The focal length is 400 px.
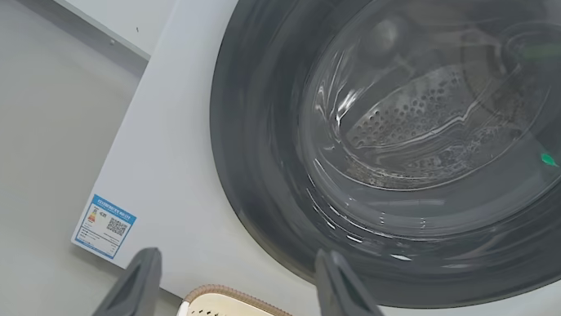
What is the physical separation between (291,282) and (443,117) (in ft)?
0.96

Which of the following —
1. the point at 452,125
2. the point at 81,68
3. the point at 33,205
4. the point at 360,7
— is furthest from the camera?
the point at 81,68

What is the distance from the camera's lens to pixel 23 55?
0.89 metres

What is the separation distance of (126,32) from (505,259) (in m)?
0.98

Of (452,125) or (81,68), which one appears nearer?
(452,125)

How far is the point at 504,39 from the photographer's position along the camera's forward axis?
432mm

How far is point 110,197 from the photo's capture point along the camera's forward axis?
1.688ft

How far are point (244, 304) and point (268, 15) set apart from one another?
37.0 centimetres

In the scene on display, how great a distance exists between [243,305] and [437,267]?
10.04 inches

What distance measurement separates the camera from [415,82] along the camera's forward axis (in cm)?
47.2

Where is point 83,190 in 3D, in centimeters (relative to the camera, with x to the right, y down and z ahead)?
(-35.3, 5.8, 68.7)

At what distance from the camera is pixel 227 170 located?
0.45 metres

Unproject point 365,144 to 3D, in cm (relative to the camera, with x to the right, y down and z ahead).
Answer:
(10.3, -1.5, 51.4)

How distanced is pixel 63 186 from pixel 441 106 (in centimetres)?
59.8

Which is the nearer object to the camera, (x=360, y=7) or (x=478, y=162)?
(x=360, y=7)

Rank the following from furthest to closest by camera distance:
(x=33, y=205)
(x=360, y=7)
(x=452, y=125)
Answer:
(x=33, y=205)
(x=452, y=125)
(x=360, y=7)

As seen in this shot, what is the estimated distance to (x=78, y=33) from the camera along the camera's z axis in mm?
1109

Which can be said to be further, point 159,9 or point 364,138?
point 159,9

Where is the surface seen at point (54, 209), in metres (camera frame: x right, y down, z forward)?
(-0.372, 0.083, 0.620)

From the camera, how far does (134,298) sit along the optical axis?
87mm

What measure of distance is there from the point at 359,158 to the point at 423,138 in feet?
0.25

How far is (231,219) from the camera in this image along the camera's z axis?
51.8 cm

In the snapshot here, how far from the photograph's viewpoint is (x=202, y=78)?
428 mm
